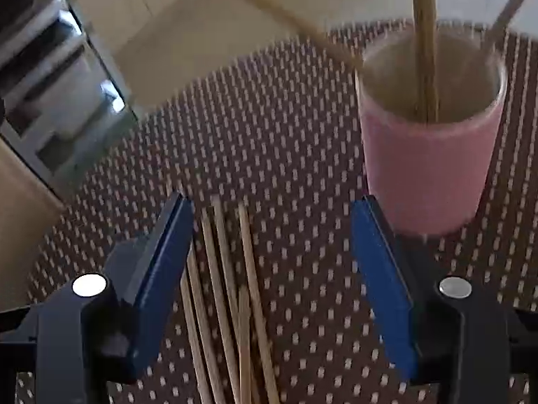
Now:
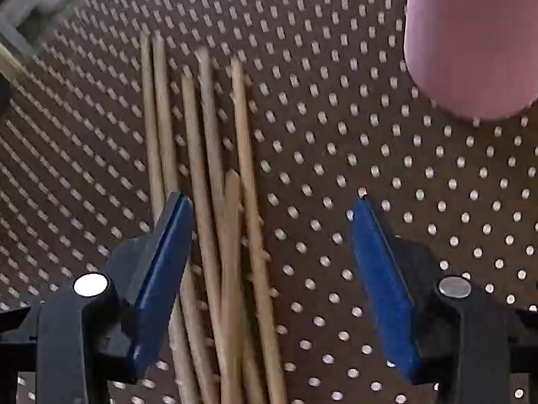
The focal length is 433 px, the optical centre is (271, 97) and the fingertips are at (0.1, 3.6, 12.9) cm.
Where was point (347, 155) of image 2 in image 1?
[327, 270]
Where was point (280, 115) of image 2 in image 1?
[276, 244]
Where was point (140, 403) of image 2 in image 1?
out of view
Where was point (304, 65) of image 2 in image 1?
[293, 205]
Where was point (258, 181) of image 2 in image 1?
[262, 295]
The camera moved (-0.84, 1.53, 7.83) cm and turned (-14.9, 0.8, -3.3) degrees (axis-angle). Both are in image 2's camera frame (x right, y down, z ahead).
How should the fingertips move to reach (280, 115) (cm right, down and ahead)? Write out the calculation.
In image 1: (276, 244)
Lens distortion: small
Corrected for the turn = (276, 244) rotated by (14.9, -0.8, 3.3) degrees = (265, 126)
Disparity in x = 265 - 280 = -15 px
Pixels from centre = 265 - 271 = -6 px
Depth = (focal length * move right - pixels from centre * move ahead) / disparity = (433 * (-0.84) - (-6) * 7.83) / (-15) = (-363.72 - (-46.98)) / (-15) = -316.74 / (-15) = 21.1 cm
Right of the camera = (x - centre x) * depth / focal length = (280 - 271) * 21.1 / 433 = 0.4 cm
Down from the camera = (y - centre y) * depth / focal length = (115 - 97) * 21.1 / 433 = 0.9 cm
From the fingertips = (right, down, depth) - fingertips = (0.4, 0.9, 21.1) - (0.1, 3.6, 12.9) = (0.3, -2.7, 8.2) cm
Between the fingers? no
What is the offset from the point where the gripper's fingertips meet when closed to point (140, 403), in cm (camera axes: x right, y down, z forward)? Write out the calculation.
In image 1: out of view, so can't triangulate
Estimated depth: about 15.5 cm
Right of the camera: about -6.0 cm
Down from the camera: about 14.0 cm
From the fingertips = (right, down, depth) - fingertips = (-6.0, 14.0, 15.5) - (0.1, 3.6, 12.9) = (-6.1, 10.4, 2.6) cm
Between the fingers? no
